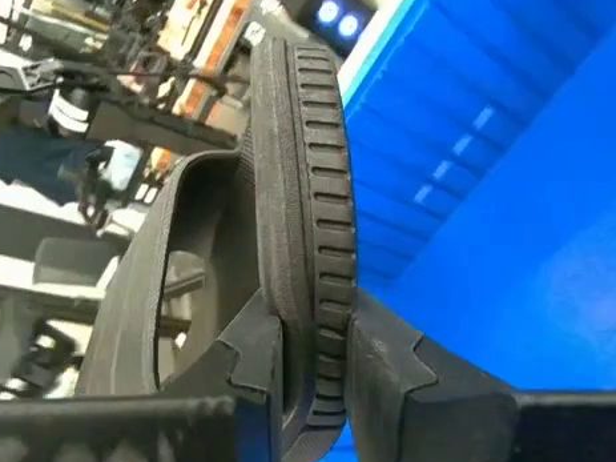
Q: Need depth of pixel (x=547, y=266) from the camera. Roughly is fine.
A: 411 mm
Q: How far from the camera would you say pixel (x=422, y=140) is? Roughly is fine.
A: 431 mm
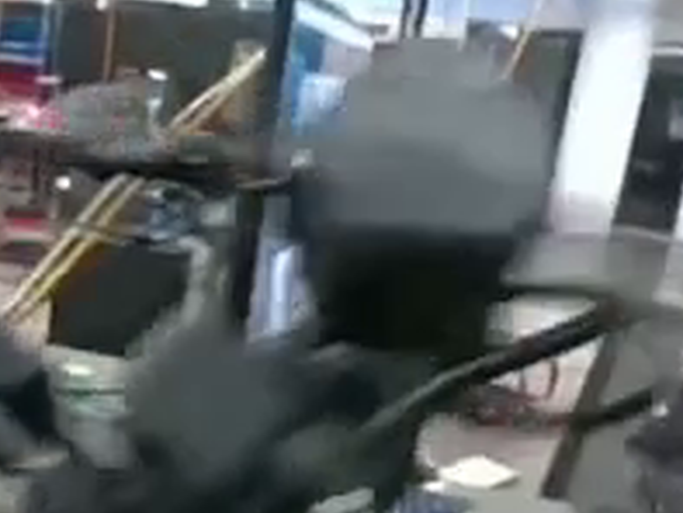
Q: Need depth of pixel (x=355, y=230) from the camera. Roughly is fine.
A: 294 mm
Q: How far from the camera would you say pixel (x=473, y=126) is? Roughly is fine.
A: 311 mm
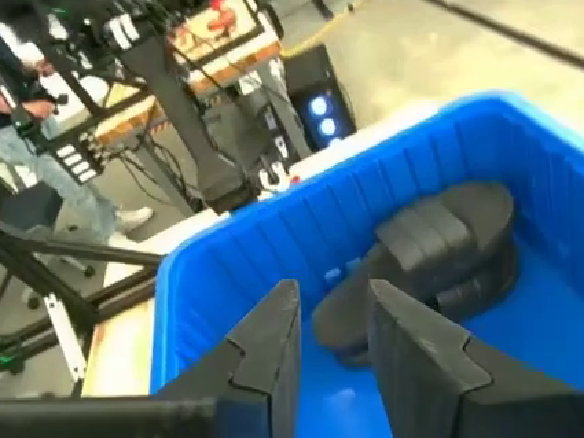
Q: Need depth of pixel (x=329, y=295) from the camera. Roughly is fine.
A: 563 mm
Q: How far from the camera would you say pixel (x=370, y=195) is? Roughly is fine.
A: 537 mm
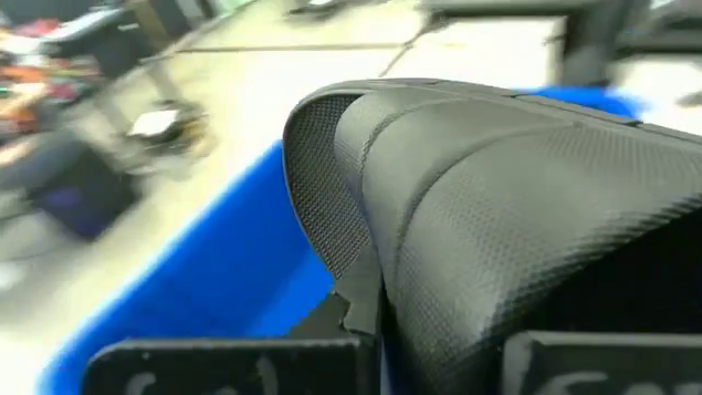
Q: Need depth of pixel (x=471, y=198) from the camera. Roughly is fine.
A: 67 mm
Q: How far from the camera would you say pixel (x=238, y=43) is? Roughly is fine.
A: 4195 mm
